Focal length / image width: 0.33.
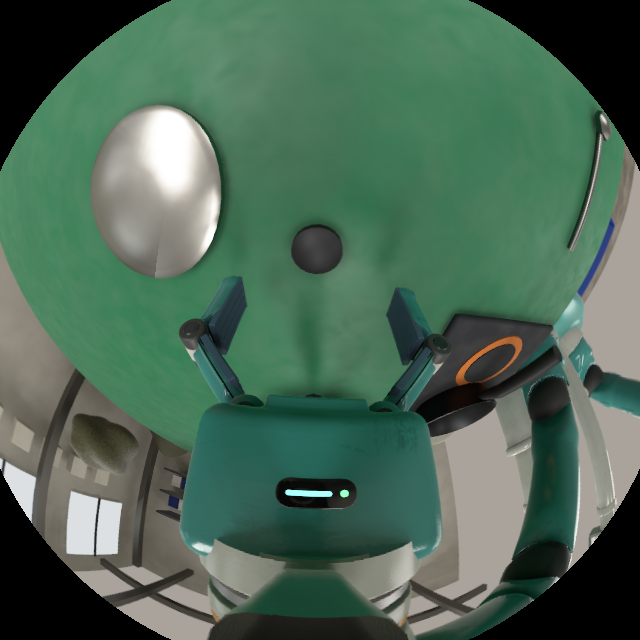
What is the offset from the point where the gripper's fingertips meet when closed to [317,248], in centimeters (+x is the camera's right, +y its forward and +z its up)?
(-0.1, -0.3, 3.0)

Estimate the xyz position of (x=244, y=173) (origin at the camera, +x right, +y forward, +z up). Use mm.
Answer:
(-48, 108, 94)

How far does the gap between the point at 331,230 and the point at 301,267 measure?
3.4 cm

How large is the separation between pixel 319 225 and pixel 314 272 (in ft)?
0.112

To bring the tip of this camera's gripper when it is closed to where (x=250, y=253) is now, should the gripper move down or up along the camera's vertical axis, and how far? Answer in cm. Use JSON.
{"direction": "up", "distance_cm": 3.4}

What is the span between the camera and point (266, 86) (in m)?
0.067

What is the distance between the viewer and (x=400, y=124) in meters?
0.083

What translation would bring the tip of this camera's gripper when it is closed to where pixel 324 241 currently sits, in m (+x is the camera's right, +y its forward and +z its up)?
(0.004, -0.005, 0.034)

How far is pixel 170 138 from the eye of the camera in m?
0.075

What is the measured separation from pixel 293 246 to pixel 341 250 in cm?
3.3

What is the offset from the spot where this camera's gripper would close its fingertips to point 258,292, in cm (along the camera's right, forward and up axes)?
(-5.1, 4.0, 0.7)

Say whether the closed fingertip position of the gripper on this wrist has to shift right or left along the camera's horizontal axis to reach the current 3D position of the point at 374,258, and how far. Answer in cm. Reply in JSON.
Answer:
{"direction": "right", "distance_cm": 4.2}

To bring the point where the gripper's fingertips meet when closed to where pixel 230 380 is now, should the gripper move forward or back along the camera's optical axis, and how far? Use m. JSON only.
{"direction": "back", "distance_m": 0.061}

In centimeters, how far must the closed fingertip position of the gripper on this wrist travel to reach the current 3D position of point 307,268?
2.4

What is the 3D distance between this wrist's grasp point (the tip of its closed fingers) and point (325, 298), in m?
0.044

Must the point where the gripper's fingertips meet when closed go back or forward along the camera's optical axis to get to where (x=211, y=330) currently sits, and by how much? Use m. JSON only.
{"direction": "back", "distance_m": 0.040}

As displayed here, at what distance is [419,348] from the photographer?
4.25 inches

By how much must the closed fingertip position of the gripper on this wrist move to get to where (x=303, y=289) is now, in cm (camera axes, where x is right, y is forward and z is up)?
(-1.3, 3.7, 0.9)

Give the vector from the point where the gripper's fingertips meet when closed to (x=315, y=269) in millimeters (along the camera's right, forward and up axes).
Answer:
(-2, 9, 19)

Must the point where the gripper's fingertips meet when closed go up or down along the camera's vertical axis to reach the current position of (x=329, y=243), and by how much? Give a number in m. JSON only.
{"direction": "up", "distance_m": 0.034}
